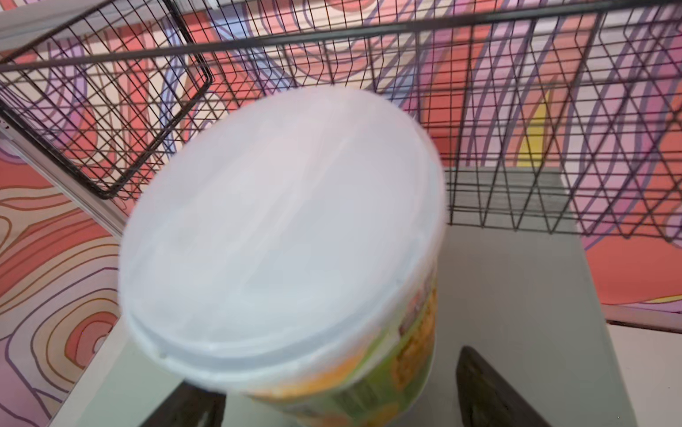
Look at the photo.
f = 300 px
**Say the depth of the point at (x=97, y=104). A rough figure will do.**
The camera's distance to the point at (x=97, y=104) comes out to 0.42 m.

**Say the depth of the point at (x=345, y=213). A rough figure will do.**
The camera's distance to the point at (x=345, y=213) comes out to 0.06 m.

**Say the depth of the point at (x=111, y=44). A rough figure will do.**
The camera's distance to the point at (x=111, y=44) comes out to 0.32 m.

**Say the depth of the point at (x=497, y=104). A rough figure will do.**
The camera's distance to the point at (x=497, y=104) comes out to 0.29 m.

